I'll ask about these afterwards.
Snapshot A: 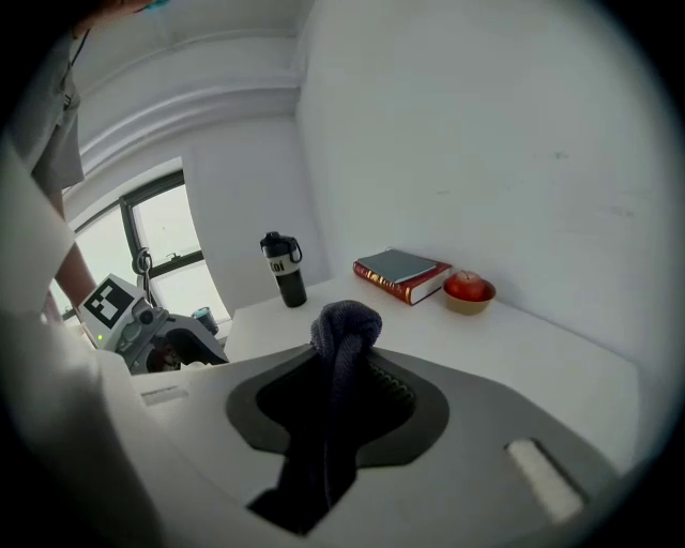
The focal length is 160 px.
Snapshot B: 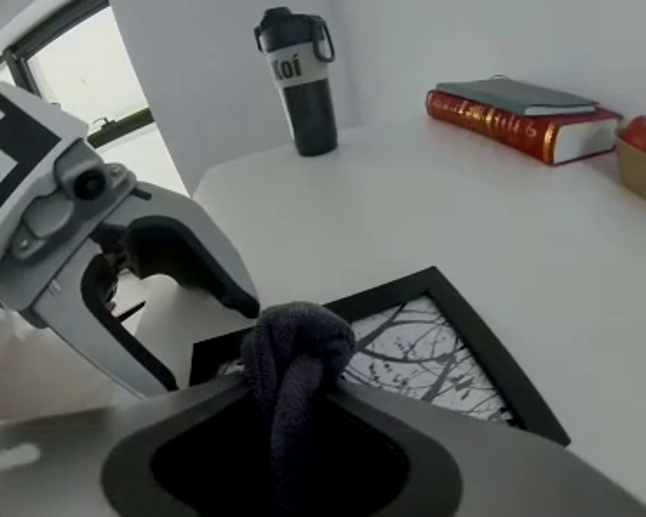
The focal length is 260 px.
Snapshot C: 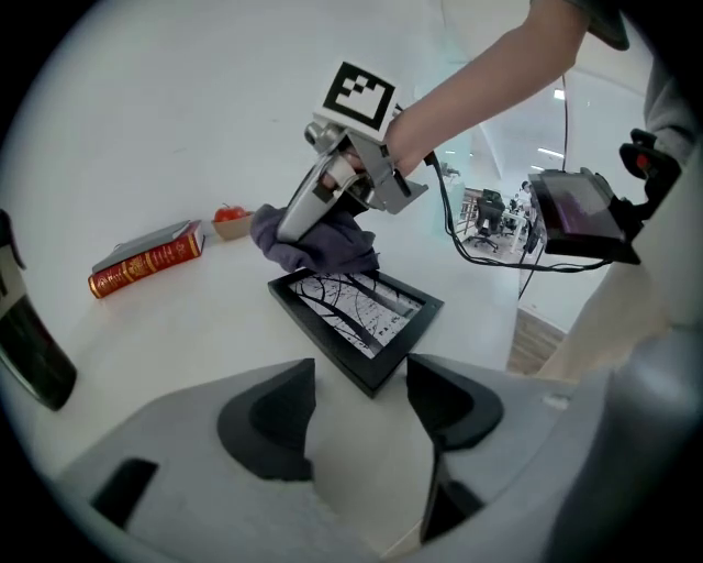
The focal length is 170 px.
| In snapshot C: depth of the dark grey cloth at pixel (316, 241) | 176 mm |
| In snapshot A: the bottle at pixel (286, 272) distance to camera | 406 mm |
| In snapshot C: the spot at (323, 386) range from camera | 99 mm |
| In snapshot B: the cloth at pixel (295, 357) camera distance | 98 mm |
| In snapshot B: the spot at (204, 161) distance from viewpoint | 1386 mm |
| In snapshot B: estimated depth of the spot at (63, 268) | 99 mm |
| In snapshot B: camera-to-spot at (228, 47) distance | 1055 mm |
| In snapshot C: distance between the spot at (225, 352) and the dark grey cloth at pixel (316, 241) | 138 mm |
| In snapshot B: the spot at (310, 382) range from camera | 92 mm |
